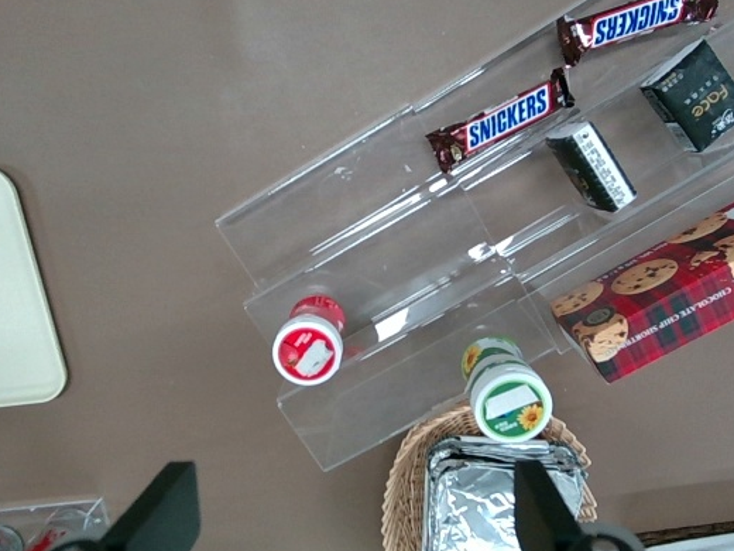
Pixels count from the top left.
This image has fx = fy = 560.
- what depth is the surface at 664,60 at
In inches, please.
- 18.5 inches
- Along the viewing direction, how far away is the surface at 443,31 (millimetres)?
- 525 millimetres
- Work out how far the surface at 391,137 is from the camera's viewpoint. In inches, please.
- 21.4 inches
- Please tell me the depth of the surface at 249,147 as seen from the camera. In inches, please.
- 21.8 inches
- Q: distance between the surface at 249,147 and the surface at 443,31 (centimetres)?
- 21.6 centimetres
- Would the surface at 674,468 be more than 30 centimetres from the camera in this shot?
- yep
